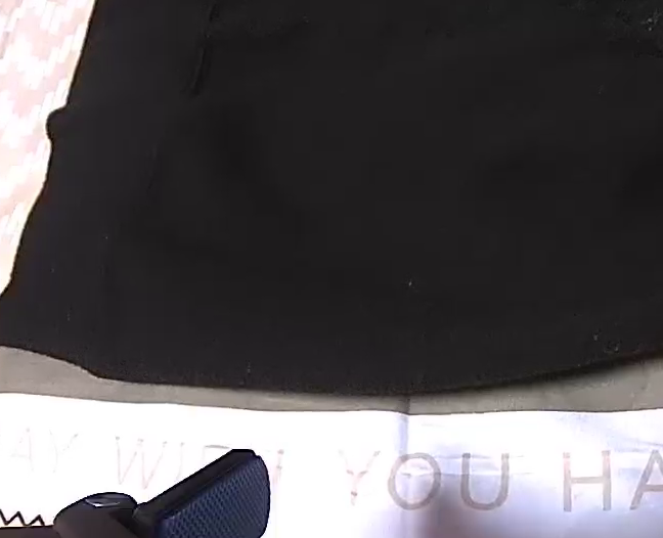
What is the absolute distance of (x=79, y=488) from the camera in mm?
252

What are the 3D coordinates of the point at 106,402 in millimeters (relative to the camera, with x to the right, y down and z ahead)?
(-82, 47, 261)

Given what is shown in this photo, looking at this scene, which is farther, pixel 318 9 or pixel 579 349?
pixel 318 9

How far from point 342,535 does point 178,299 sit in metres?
0.10

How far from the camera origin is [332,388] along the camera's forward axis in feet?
0.76

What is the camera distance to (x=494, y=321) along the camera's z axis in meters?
0.22

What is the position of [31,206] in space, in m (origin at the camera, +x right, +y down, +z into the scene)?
(-0.132, -0.026, 0.310)

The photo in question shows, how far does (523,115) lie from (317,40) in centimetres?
9.3

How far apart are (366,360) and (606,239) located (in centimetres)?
8.1

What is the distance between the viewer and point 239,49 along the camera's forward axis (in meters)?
0.30

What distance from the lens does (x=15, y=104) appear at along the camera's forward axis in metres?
0.34

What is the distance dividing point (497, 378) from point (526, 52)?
0.12 m

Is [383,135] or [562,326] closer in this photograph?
[562,326]

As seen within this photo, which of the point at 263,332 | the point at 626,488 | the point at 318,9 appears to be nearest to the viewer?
the point at 626,488

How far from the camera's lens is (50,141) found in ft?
1.05

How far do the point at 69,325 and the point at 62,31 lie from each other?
160 mm

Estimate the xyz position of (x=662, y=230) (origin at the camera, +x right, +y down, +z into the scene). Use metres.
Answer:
(0.096, -0.011, 0.206)

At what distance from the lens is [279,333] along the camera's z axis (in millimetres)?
241

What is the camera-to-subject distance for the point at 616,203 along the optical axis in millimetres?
219

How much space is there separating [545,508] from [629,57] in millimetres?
155

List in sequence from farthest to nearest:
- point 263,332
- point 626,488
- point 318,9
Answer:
point 318,9 > point 263,332 > point 626,488

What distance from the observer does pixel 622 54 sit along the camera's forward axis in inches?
9.61

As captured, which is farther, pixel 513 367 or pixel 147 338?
pixel 147 338
